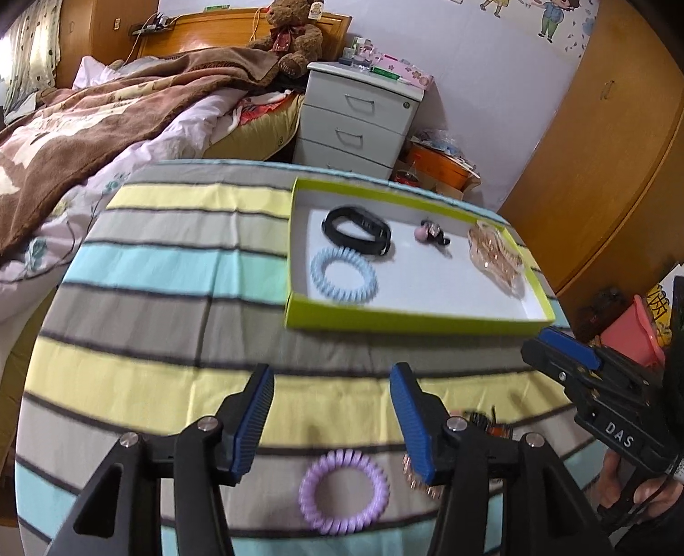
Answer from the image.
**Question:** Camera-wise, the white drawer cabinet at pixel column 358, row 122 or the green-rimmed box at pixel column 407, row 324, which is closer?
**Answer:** I'd say the green-rimmed box.

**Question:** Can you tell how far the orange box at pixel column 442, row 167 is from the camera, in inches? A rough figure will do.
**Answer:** The camera is 44 in from the orange box at pixel column 442, row 167.

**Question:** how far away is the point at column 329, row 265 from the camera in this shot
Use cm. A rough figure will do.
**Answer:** About 24 cm.

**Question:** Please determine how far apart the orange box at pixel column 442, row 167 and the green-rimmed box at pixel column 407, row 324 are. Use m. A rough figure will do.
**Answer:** Around 1.12 m, point to point.

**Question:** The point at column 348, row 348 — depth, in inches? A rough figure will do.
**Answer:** Around 8 in.

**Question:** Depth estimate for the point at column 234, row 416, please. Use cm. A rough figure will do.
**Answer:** The depth is 8 cm.

